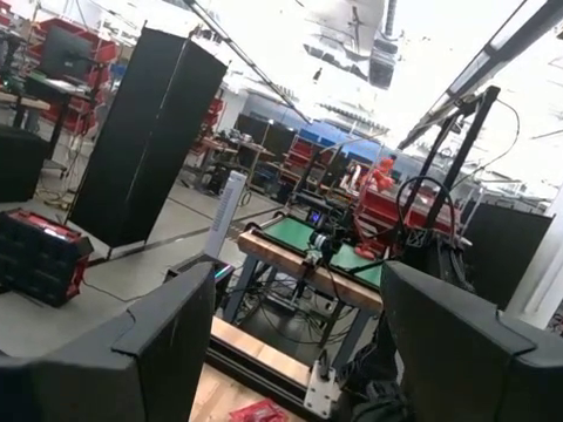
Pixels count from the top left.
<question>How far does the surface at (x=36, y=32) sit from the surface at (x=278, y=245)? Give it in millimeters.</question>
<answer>about 3417 mm</answer>
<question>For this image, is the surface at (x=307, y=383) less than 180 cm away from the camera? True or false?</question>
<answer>true</answer>
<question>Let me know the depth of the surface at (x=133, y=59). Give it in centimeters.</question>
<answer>about 298.1 cm</answer>
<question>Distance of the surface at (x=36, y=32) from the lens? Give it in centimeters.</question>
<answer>about 354.3 cm</answer>
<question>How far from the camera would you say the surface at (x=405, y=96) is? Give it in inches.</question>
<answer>about 202.8 in</answer>
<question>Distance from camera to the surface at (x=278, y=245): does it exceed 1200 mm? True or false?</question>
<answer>true</answer>
